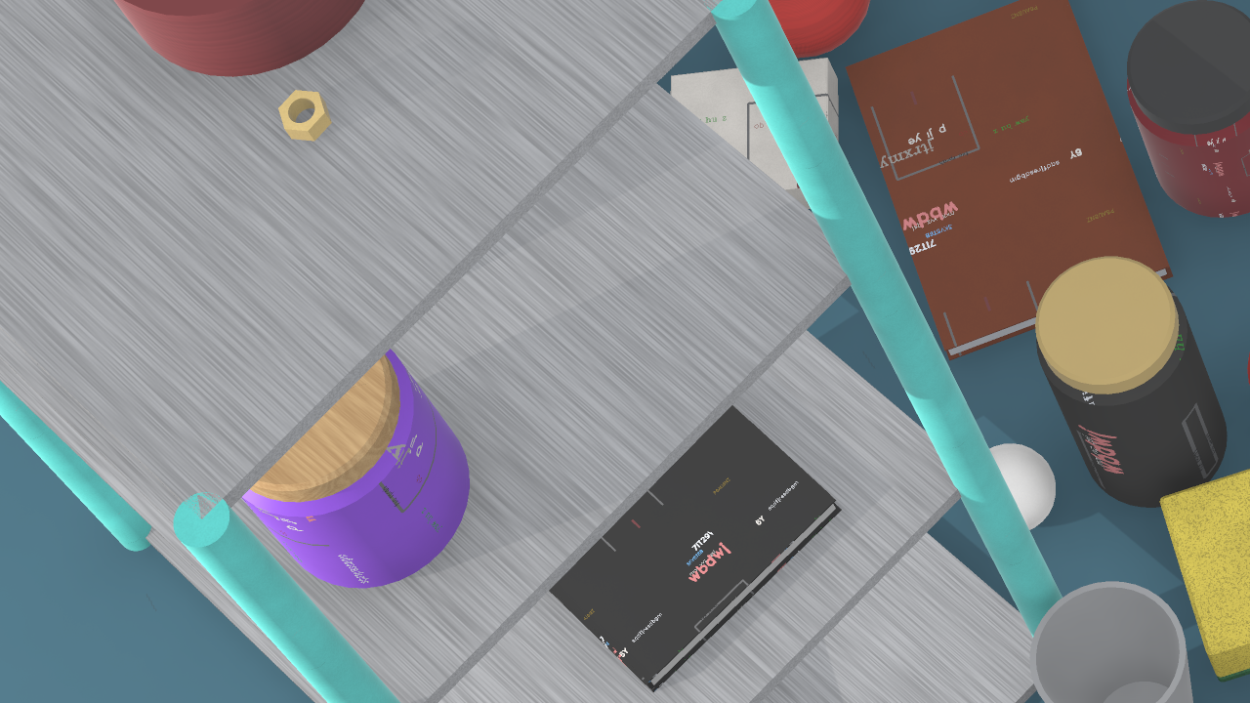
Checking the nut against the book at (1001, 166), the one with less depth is the nut.
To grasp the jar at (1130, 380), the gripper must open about 0.2 ft.
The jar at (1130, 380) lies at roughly 7.3 ft from the camera.
